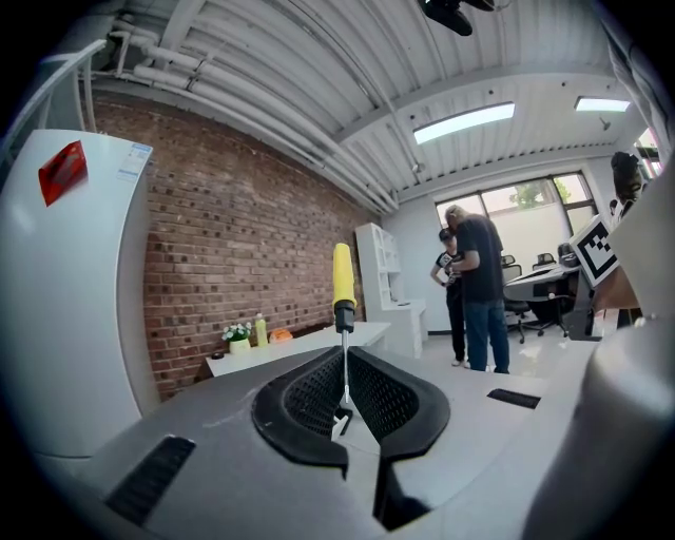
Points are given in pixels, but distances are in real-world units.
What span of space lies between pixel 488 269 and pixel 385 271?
1341mm

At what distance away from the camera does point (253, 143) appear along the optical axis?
113.8cm

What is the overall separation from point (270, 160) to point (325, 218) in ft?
2.77

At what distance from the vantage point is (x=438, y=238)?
2559 millimetres

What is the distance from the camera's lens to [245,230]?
1044mm

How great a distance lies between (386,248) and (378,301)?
84.7 centimetres

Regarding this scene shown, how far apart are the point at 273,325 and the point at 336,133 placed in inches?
85.53

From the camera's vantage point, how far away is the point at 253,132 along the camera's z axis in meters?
1.10

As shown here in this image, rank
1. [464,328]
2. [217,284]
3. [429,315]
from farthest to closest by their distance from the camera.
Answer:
1. [429,315]
2. [464,328]
3. [217,284]

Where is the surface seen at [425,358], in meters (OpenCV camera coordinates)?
(1.127, 1.186, 1.811)

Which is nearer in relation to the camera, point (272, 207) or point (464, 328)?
point (272, 207)

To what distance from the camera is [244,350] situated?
2.658 ft

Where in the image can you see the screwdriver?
(344, 291)

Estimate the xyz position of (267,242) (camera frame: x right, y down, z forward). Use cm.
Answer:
(-57.3, -21.1, 117.9)

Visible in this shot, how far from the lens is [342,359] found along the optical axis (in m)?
0.10

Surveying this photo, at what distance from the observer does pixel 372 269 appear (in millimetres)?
2009

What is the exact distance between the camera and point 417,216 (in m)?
2.79

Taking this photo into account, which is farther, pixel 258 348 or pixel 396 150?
pixel 396 150
